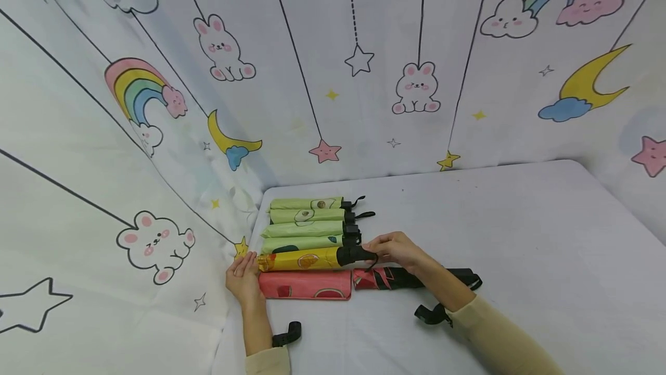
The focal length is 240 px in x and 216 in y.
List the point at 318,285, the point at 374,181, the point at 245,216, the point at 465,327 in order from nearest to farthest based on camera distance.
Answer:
the point at 465,327, the point at 318,285, the point at 245,216, the point at 374,181

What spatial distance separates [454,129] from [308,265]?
0.565 metres

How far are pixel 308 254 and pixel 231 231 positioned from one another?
0.238 metres

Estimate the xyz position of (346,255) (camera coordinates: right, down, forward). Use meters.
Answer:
(0.035, 0.172, 0.556)

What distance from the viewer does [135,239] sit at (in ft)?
1.245

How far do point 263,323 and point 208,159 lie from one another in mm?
434

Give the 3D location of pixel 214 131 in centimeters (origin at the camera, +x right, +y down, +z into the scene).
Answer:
(-32.2, -17.1, 67.3)

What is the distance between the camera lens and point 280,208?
77.3 centimetres

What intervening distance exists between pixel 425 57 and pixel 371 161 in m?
0.349

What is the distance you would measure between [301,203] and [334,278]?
0.281 meters

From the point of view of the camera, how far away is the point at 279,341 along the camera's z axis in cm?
50.0

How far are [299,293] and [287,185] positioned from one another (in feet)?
1.426

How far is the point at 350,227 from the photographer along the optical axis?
2.250ft

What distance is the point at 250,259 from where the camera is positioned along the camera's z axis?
2.122 feet

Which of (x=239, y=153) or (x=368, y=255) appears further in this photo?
(x=239, y=153)

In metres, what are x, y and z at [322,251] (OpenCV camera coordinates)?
(-0.020, 0.166, 0.569)

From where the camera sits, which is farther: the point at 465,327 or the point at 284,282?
the point at 284,282

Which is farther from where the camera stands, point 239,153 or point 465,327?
point 239,153

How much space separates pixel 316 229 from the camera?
677mm

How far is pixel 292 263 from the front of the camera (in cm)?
59.5

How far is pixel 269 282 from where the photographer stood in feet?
2.030

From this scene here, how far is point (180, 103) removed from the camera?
54.0cm

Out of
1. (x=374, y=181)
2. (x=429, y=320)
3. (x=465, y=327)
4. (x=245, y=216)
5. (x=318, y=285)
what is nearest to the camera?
(x=465, y=327)
